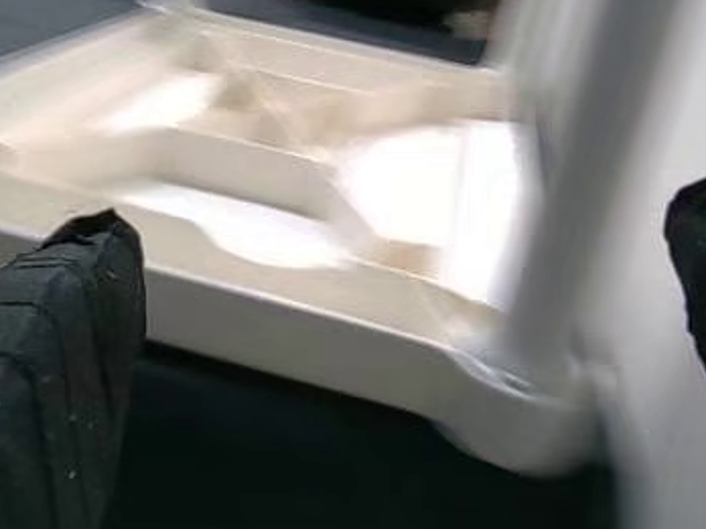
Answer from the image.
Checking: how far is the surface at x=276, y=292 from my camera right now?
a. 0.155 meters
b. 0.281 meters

b

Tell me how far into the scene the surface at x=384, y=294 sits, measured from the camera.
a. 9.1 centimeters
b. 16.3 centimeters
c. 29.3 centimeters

c

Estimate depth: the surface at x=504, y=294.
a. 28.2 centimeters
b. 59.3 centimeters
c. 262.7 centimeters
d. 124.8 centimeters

a

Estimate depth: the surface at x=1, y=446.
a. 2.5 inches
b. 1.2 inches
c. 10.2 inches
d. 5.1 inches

a

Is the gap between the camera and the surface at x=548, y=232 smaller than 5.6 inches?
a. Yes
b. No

b

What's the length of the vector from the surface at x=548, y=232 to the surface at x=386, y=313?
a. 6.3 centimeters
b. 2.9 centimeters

a

